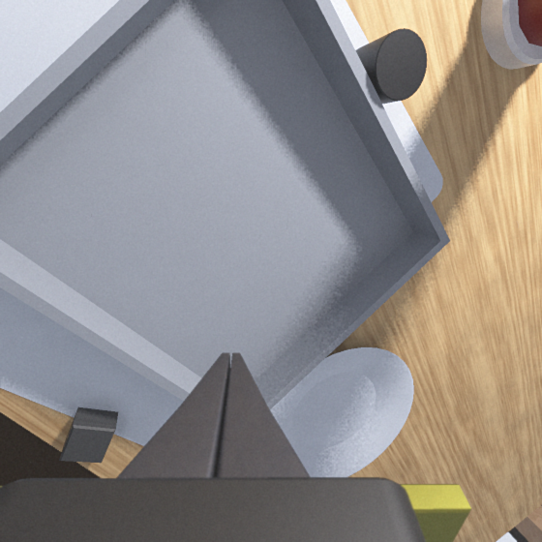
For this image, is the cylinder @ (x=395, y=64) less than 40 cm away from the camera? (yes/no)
yes
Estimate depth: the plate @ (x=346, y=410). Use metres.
0.354 m
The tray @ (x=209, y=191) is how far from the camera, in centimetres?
22.7 cm
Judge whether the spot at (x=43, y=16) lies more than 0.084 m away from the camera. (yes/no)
yes
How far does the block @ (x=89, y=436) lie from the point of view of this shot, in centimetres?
24.3 cm
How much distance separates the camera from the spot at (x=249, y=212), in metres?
0.241 m
